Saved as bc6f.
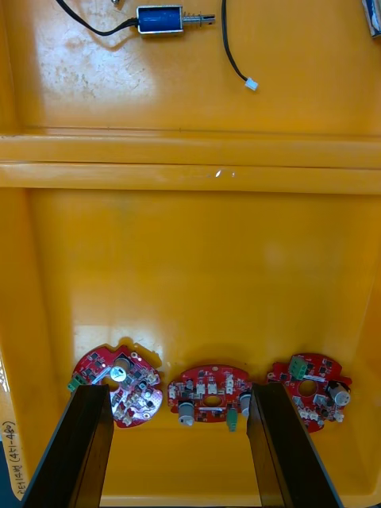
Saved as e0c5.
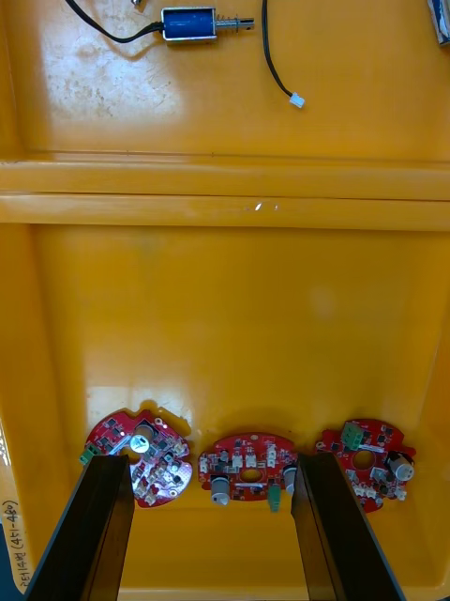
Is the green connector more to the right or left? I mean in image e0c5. right
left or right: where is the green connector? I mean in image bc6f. right
